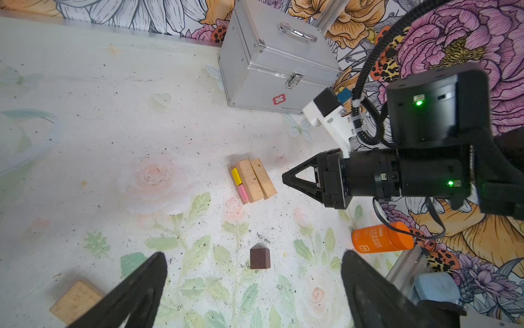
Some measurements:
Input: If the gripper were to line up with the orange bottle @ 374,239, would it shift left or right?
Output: Right.
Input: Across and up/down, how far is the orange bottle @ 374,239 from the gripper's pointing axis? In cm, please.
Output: Right: 26.6 cm, then down: 24.7 cm.
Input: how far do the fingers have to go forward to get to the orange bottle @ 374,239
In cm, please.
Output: 22.4 cm.
